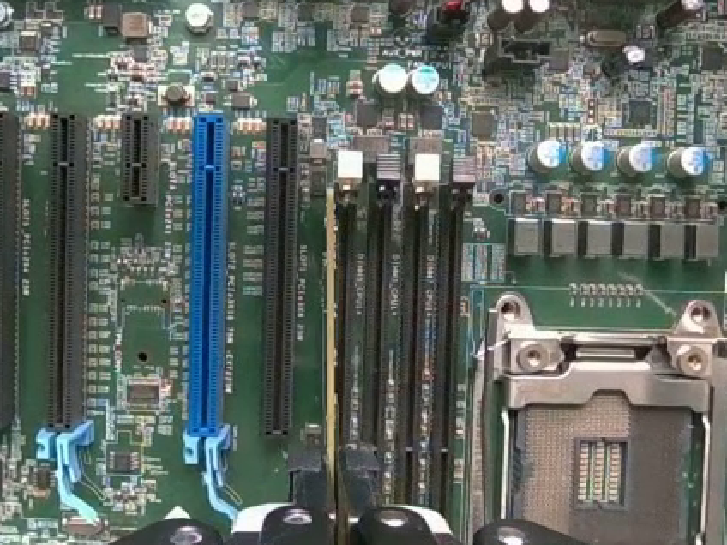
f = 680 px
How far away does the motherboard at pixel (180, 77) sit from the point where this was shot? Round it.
approx. 19 cm
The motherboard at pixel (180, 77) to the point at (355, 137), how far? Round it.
approx. 5 cm
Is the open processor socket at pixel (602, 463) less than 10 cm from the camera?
nope
